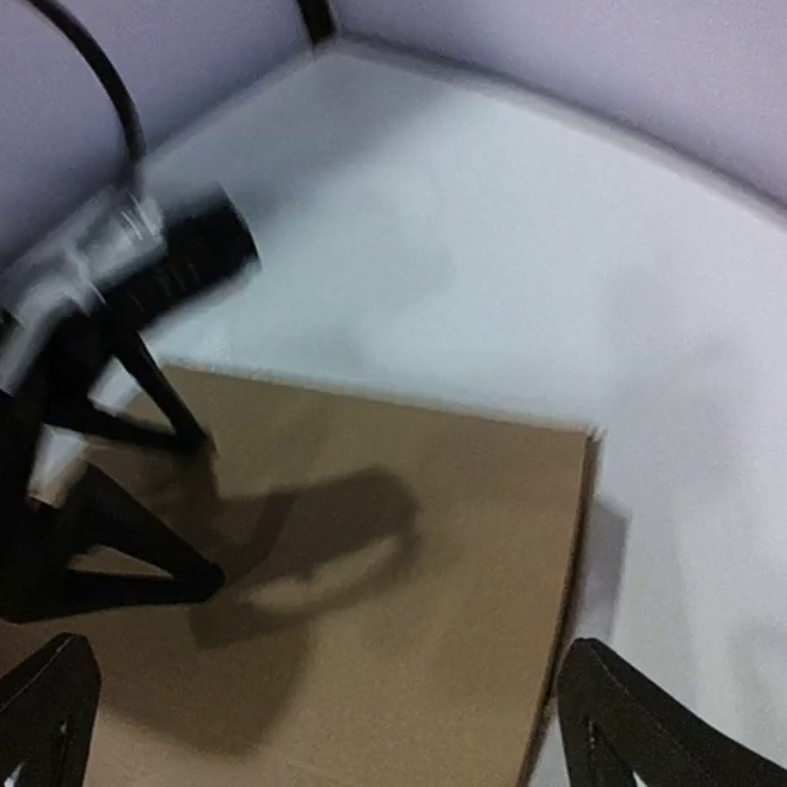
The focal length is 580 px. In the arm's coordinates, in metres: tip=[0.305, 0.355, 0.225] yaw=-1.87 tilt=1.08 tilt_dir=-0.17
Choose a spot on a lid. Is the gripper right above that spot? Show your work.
Lid: at (430, 551)
Spot straight below the gripper: (399, 704)
Gap right in the image ≈ 0.012 m
Gap up in the image ≈ 0.060 m
Image right, in the arm's axes = (cos(yaw), sin(yaw)) = (cos(-1.87), sin(-1.87)) = (-0.295, -0.956)
Image up, in the arm's axes = (-sin(yaw), cos(yaw)) = (0.956, -0.295)
Move = gap right × image right + gap up × image up = 0.012 × (-0.295, -0.956) + 0.060 × (0.956, -0.295) = (0.054, -0.029) m
New position = tip + move = (0.305, 0.355) + (0.054, -0.029) = (0.359, 0.326) m
Length of the move = √(0.054² + (-0.029)²) = 0.061 m
Lined up (within 0.02 m)? 0.061 ≥ 0.02, so no
